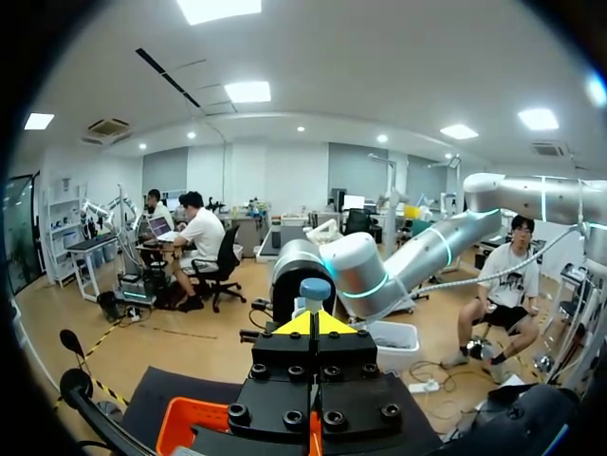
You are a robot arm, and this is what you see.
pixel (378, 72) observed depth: 159.9 centimeters
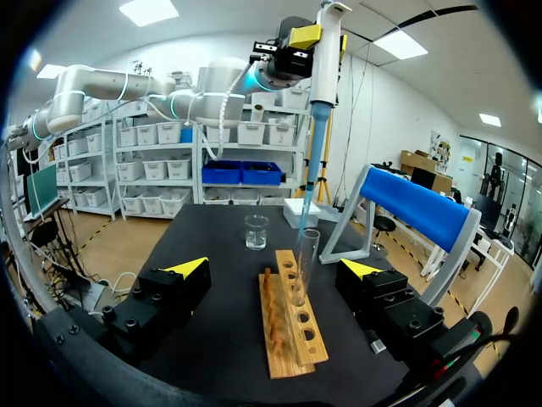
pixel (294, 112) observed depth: 171.8 centimeters
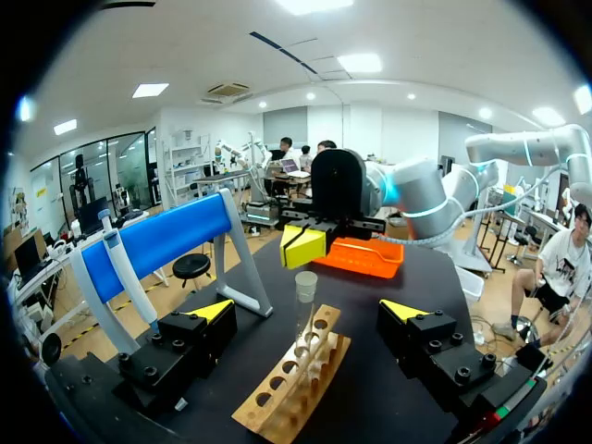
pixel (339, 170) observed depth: 22.7 centimeters
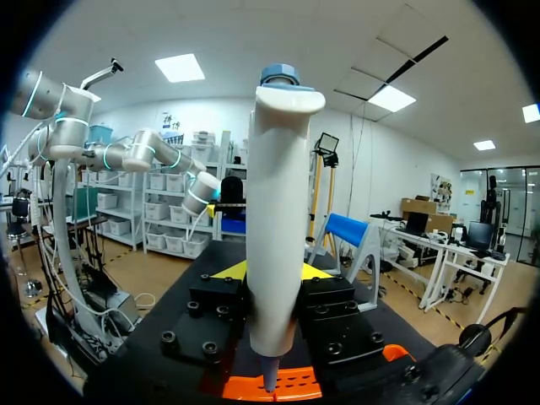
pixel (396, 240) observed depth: 271.8 centimeters
